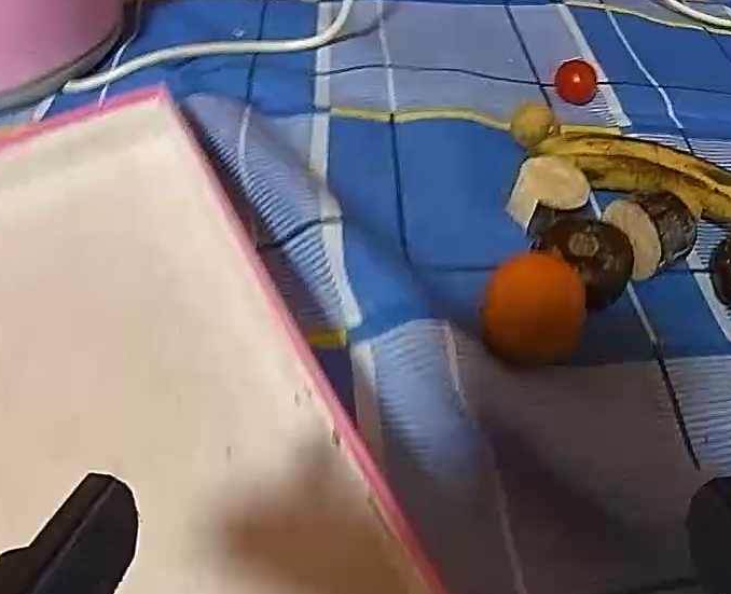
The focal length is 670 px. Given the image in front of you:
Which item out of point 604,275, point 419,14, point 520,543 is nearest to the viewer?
point 520,543

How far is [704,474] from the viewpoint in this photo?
0.674 ft

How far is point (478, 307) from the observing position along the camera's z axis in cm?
25.6

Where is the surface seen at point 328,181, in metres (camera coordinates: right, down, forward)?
(-0.017, -0.053, 0.302)

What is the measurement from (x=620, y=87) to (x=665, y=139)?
0.169 ft

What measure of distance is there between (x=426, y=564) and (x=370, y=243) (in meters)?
0.127

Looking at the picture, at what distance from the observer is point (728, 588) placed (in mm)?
84

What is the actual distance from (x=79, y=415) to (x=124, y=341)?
0.113ft

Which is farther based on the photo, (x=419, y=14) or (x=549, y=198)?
(x=419, y=14)

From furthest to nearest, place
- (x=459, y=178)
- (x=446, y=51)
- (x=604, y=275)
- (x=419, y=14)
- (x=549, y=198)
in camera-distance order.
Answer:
(x=419, y=14), (x=446, y=51), (x=459, y=178), (x=549, y=198), (x=604, y=275)

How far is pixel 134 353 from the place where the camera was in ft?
0.769

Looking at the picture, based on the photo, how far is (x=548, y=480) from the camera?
0.204m

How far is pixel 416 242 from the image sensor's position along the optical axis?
0.919 feet

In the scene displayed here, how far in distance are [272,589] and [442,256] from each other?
15.3cm

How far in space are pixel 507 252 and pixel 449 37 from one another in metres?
0.196

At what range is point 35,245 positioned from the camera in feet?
0.896

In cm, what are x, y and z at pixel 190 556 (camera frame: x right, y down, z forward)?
(-5.4, 7.8, 18.5)

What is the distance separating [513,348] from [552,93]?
0.213 metres

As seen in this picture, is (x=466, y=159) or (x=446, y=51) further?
(x=446, y=51)

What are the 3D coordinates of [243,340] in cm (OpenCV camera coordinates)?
(-4.4, 1.6, 23.7)

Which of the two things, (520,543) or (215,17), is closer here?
(520,543)

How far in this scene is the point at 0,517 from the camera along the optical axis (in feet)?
0.618

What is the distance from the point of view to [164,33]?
400 millimetres
